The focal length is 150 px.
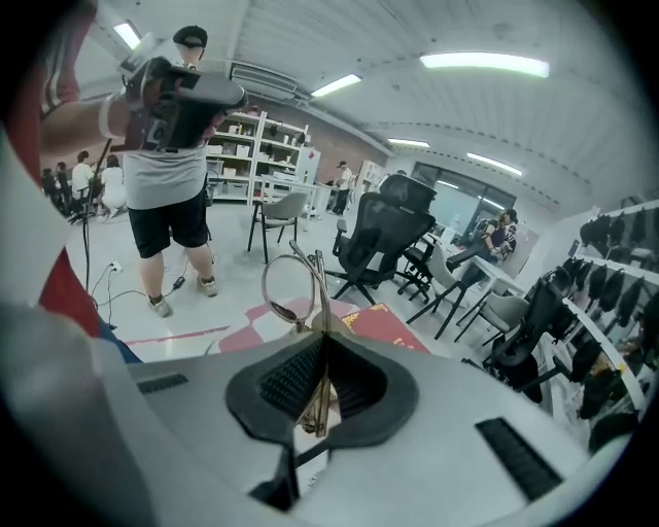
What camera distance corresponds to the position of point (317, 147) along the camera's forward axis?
3.76m

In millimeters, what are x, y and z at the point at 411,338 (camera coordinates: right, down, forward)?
(210, 207, 341)

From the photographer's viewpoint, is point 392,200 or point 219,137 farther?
point 219,137

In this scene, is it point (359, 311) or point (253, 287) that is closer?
point (359, 311)

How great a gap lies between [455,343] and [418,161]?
5548mm

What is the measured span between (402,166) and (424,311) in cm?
557.5

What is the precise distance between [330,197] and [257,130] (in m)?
2.78

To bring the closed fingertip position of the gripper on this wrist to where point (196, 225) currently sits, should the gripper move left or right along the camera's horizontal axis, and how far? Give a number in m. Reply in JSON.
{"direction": "left", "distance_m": 0.787}

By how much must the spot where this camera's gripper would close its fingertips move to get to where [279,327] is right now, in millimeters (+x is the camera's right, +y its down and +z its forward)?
(-109, 114, 230)

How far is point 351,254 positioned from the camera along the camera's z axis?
1.17 metres

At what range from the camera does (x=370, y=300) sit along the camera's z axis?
4.777ft

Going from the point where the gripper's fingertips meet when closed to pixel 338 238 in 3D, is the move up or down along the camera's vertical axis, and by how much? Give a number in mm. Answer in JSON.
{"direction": "up", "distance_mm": 218}

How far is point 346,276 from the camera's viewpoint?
5.098 feet

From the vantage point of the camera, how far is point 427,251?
1.56 m

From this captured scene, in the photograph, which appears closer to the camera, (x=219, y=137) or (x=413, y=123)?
(x=219, y=137)

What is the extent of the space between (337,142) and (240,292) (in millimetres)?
4684

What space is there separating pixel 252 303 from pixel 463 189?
5811mm

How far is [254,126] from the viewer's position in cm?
255.7

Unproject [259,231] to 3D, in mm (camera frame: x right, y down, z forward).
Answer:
(-1047, -394, 2229)

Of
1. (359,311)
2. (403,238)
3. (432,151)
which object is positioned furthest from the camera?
(432,151)

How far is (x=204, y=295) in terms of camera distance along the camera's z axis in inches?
40.36

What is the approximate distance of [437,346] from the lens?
1176mm

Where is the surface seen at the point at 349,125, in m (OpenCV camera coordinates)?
(0.583, -3.690, 3.539)

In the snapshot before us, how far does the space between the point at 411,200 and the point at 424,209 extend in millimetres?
127

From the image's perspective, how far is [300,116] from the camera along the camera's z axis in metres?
3.08

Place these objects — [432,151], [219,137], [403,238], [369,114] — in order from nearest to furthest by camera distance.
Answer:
[403,238], [219,137], [369,114], [432,151]

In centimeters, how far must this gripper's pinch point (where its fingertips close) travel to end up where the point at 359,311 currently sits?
29.9
